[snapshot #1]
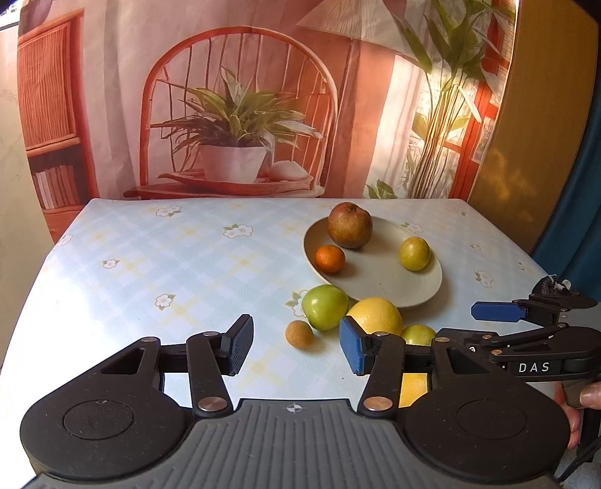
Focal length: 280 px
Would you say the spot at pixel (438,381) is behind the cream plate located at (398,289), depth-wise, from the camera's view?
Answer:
no
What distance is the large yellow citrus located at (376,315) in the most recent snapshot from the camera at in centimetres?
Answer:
24.4 cm from the camera.
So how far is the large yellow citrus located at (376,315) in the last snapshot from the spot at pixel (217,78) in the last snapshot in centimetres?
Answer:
roughly 48.5 cm
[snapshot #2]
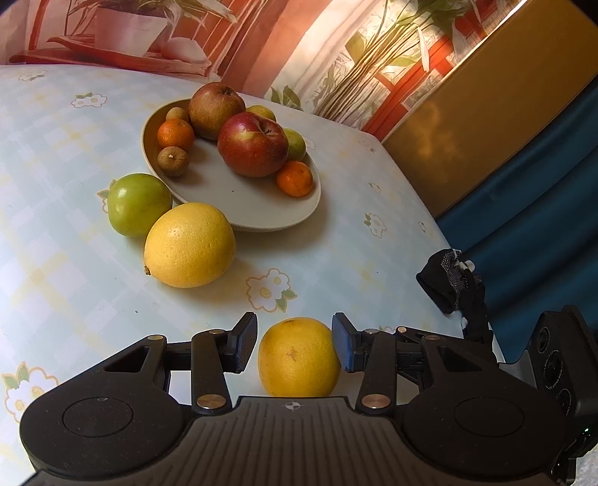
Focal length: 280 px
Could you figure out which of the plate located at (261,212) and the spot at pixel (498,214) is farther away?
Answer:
My answer is the spot at pixel (498,214).
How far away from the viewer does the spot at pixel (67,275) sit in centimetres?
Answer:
Somewhere near 14.4 cm.
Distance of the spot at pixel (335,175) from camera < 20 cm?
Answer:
no
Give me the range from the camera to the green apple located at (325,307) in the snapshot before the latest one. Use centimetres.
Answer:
About 26.6 cm from the camera.
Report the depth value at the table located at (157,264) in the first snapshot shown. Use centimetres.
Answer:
It's about 33.5 cm away.
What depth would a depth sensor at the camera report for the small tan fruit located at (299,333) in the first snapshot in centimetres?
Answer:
Roughly 25.8 cm from the viewpoint.
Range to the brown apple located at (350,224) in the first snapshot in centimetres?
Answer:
Around 37.0 cm.
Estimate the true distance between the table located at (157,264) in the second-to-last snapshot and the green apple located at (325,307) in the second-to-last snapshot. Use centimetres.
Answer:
That's roughly 22.1 cm.
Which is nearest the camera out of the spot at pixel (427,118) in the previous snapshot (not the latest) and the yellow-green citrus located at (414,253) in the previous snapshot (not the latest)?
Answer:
The yellow-green citrus located at (414,253) in the previous snapshot (not the latest).
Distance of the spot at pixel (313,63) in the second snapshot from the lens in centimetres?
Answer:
Close to 49.2 cm.
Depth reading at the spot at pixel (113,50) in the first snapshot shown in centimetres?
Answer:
About 34.0 cm.
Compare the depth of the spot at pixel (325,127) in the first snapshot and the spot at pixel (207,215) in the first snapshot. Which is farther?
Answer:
the spot at pixel (325,127) in the first snapshot
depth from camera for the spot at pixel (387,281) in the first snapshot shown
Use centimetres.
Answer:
Estimated at 35.6 cm.
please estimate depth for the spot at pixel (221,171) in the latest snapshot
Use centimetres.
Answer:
It's about 26.7 cm away.
